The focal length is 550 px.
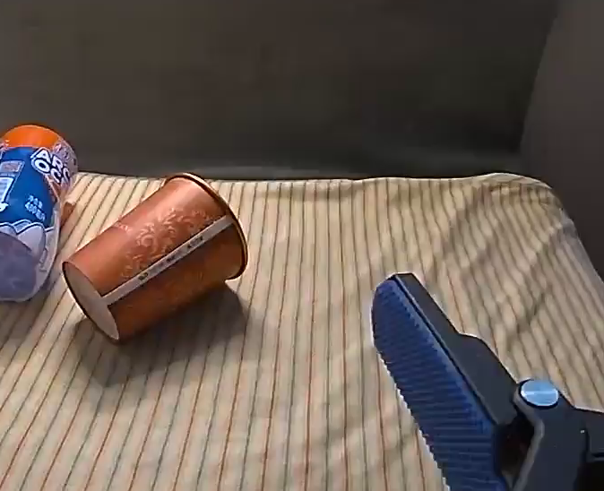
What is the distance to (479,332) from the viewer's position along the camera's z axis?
0.31 meters

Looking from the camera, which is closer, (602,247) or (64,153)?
(64,153)

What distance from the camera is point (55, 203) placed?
0.31 metres

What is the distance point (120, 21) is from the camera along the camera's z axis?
41.0cm

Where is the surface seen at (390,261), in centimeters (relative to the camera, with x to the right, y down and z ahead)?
(5.8, 1.2, 36.3)

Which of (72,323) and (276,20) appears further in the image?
(276,20)

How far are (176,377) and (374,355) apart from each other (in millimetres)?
104

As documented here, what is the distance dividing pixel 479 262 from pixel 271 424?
0.19 m

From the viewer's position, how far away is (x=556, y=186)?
0.53 meters

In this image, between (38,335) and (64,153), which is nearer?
(38,335)

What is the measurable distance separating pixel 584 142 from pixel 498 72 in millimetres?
132

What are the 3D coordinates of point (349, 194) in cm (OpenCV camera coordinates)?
(3.6, -3.7, 41.5)

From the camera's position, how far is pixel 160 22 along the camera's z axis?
41.5 centimetres

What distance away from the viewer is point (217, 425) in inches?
9.89

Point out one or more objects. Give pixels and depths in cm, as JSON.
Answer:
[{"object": "blue cup", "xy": [12, 222], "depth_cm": 26.9}]

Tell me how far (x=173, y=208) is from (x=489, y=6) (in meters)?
0.32

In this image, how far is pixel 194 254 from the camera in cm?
28.4

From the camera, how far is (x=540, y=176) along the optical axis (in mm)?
521
